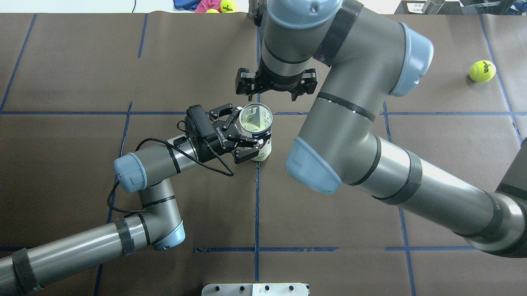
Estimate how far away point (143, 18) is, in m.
1.025
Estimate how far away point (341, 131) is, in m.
0.325
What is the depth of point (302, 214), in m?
0.789
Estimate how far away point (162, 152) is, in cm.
57.1
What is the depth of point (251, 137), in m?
0.651
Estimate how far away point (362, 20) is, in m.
0.319
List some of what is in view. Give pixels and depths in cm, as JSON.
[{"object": "yellow spare tennis ball", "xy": [226, 6], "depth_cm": 112.4}, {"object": "small metal cup", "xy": [430, 6], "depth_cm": 107.6}, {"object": "blue cloth", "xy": [187, 5], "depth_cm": 117.3}]
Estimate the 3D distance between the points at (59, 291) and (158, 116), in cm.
51.9
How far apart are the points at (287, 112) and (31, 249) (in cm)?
68.9
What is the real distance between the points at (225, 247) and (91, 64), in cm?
74.2
